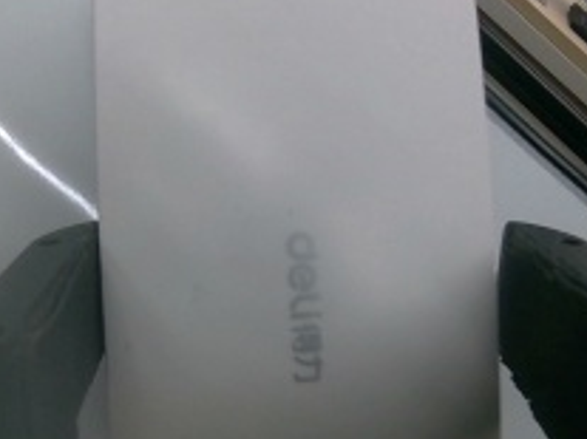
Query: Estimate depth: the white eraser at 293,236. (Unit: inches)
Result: 3.4
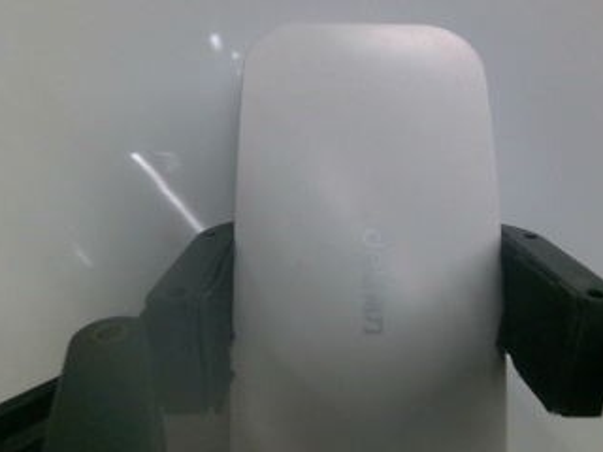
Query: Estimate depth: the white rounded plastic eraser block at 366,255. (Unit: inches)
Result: 3.4
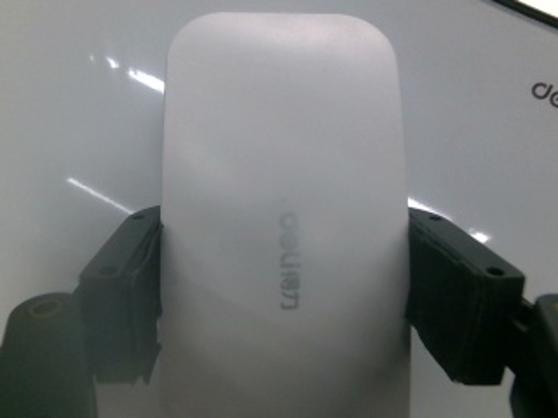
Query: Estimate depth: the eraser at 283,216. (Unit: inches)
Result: 3.5
